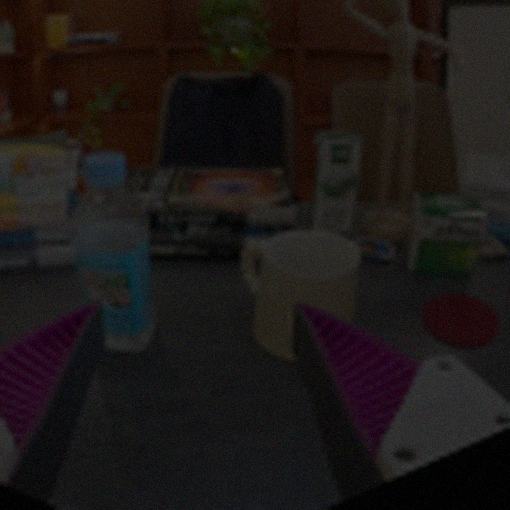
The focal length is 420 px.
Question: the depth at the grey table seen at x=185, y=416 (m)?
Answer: Roughly 0.33 m

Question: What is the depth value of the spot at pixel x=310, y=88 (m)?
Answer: Roughly 2.42 m

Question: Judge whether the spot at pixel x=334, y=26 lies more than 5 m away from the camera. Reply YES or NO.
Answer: NO

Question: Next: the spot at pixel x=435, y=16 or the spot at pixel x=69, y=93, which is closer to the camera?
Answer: The spot at pixel x=435, y=16

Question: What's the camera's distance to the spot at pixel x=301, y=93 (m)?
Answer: Roughly 2.38 m

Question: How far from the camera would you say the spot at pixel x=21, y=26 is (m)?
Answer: Roughly 2.08 m

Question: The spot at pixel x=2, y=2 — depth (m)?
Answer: Roughly 1.89 m

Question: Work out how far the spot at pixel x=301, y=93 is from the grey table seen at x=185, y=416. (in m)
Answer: Roughly 2.35 m

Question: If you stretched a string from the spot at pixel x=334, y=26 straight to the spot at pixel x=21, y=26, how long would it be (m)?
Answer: Roughly 2.01 m

